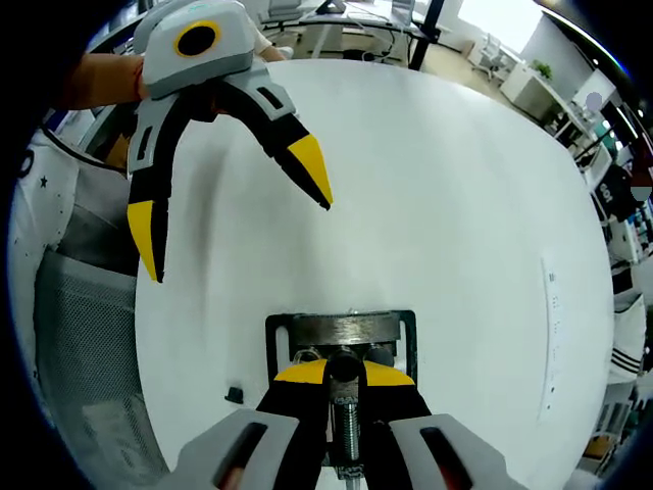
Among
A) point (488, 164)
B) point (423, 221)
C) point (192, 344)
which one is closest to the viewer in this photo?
point (192, 344)

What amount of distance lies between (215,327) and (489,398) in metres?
0.319

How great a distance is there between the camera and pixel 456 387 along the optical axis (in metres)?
0.175

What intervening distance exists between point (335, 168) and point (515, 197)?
0.295 meters

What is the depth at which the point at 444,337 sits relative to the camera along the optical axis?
19.0 centimetres

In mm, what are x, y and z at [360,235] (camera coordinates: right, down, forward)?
(24, -22, 214)

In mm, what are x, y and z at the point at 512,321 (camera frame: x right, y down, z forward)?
(223, 80, 199)

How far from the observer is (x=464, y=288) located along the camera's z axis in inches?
8.09

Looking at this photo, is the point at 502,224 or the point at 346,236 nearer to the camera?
the point at 346,236

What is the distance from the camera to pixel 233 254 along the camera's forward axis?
199 millimetres

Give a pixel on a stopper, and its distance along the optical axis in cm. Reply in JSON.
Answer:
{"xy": [344, 365], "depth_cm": 11.1}

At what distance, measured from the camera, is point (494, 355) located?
186 millimetres

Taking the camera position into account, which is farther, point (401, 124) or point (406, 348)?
point (401, 124)

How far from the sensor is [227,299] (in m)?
0.187

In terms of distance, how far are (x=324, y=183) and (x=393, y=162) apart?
158 millimetres

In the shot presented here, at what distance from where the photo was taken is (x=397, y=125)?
0.266 meters

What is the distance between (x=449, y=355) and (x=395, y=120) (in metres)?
0.318

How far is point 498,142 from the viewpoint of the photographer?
292 millimetres
